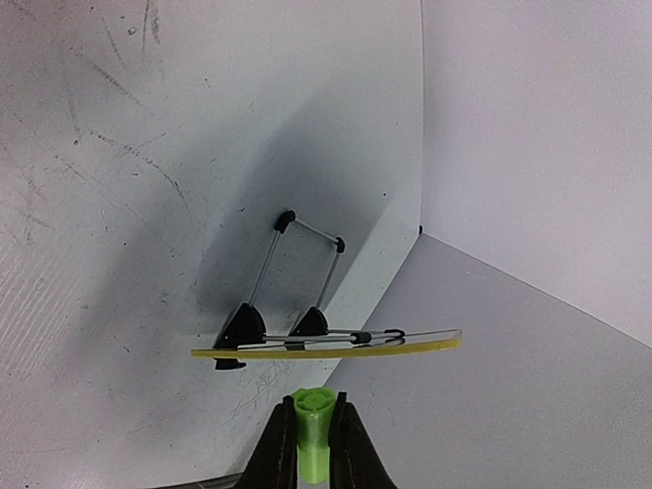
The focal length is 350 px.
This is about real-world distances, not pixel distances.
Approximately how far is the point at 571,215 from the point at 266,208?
594 millimetres

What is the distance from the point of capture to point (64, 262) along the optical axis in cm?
16.6

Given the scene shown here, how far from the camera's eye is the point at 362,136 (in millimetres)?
408

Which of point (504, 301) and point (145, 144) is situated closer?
point (145, 144)

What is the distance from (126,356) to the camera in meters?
0.23

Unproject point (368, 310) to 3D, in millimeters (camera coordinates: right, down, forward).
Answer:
(119, 168, 793)

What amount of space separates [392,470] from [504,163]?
694 mm

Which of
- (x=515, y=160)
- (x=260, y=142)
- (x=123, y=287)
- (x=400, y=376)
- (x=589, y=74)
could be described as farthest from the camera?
(x=400, y=376)

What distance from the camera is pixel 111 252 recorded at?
19.4 centimetres

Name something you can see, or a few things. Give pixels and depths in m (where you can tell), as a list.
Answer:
- green cap (313, 430): 0.078 m
- wire stand (307, 236)

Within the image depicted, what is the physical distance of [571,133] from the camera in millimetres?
434

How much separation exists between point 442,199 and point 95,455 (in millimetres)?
796

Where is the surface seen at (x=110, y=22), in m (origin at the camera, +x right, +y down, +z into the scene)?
(-0.105, -0.110, 0.131)

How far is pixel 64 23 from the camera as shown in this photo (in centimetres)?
11.2

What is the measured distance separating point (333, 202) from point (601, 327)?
852 millimetres

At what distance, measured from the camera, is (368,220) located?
21.29 inches

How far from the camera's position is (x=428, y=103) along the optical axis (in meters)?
0.58

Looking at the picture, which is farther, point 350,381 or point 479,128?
point 350,381
